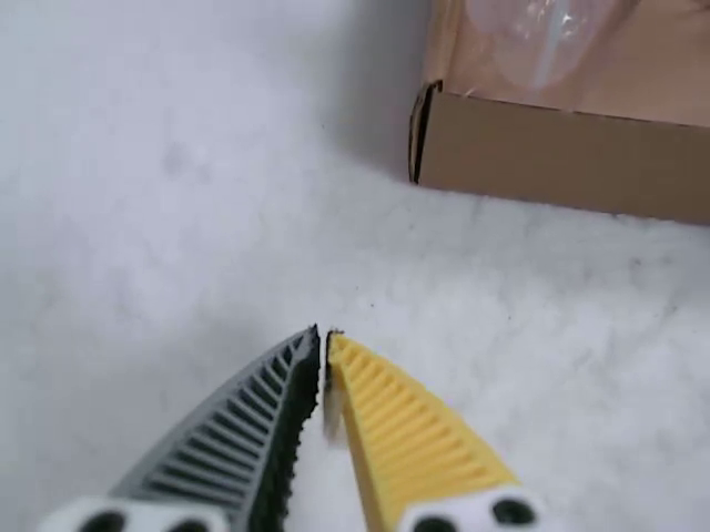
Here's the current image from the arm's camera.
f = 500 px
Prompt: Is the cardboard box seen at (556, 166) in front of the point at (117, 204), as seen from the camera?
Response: Yes.

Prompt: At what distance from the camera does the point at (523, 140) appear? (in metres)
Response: 0.153 metres.

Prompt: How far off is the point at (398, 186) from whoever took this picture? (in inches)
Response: 7.5 inches.

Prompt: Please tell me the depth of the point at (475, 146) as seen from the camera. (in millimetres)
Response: 159 millimetres.

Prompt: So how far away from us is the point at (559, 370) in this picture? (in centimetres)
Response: 15.9 centimetres.

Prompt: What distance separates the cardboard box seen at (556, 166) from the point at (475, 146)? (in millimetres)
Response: 28 millimetres.

